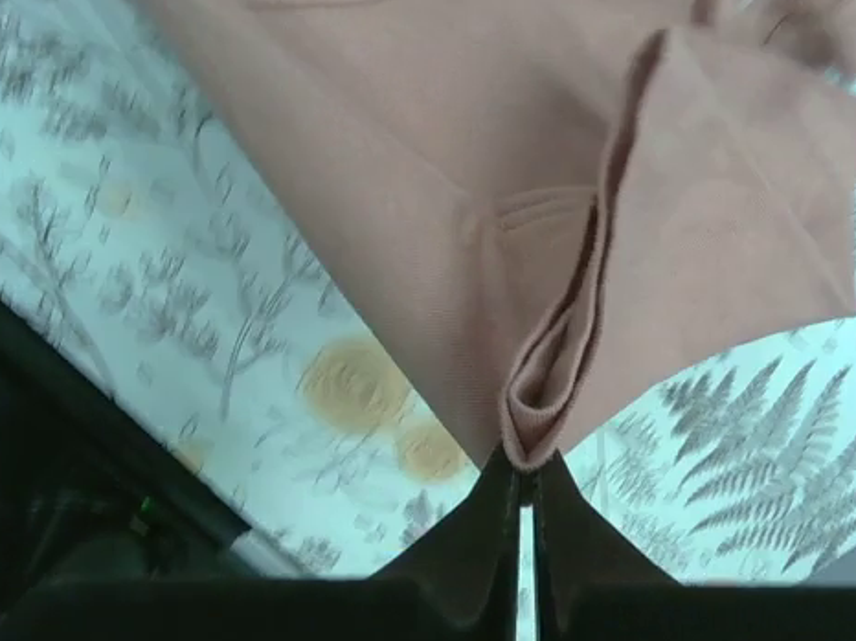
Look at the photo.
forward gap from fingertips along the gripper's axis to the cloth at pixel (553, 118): 10.7cm
